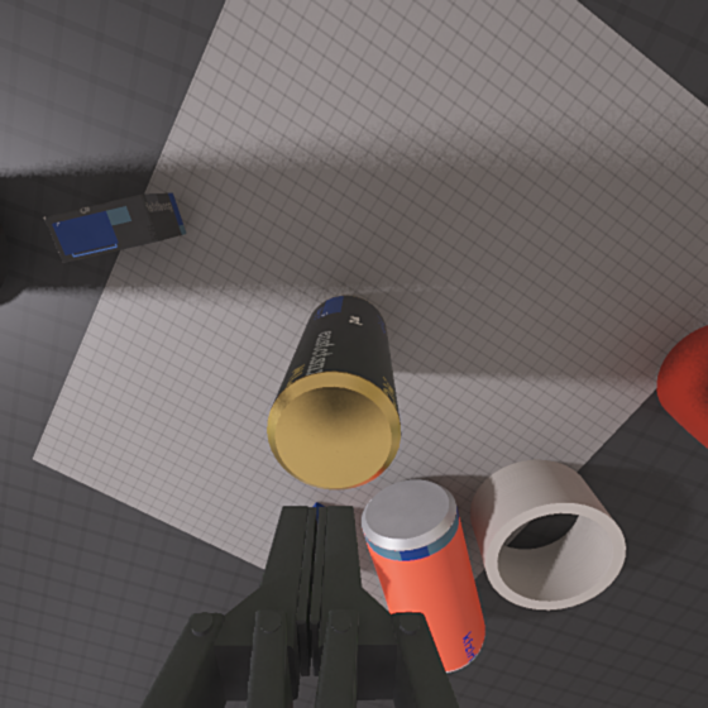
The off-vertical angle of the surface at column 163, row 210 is 0 deg.
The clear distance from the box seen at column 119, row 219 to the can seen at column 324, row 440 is 4 inches.
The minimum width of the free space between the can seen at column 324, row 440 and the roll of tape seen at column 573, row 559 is 5 inches.
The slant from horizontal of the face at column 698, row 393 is 88 deg.
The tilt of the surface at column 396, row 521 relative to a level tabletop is 90 deg.
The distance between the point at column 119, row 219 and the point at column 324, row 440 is 6 inches.
